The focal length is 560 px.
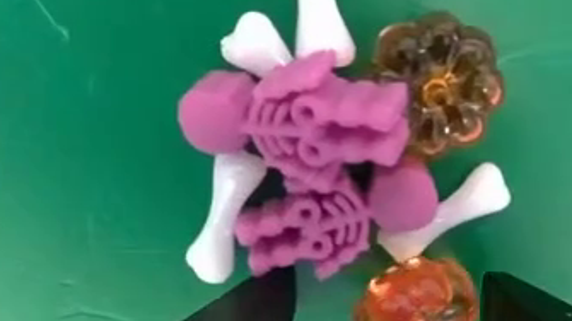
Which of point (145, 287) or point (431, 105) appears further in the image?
point (145, 287)

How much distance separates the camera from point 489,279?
9.9 cm

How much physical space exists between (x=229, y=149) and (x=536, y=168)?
5.8cm

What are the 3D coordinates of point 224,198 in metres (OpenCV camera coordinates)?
(-0.010, 0.007, 0.097)

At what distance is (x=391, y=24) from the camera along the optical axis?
3.62 inches

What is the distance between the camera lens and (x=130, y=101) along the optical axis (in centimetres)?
9.9

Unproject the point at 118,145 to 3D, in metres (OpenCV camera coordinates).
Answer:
(-0.029, -0.002, 0.102)

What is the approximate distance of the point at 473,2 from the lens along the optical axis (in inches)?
3.64

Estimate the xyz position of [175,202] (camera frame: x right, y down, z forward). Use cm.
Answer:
(-2.0, 0.8, 10.5)

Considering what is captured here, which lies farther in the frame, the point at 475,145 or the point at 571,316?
the point at 475,145

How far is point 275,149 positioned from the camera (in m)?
0.087

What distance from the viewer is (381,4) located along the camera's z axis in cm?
9.3

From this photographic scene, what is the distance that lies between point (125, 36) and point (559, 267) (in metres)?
0.094

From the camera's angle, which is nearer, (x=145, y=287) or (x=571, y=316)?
(x=571, y=316)

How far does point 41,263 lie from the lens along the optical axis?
110mm

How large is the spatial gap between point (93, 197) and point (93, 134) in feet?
0.040

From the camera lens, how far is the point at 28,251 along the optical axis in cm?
10.9

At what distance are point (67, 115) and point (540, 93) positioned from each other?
3.28 inches

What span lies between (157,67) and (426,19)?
0.045m

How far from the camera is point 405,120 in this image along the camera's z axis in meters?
0.085
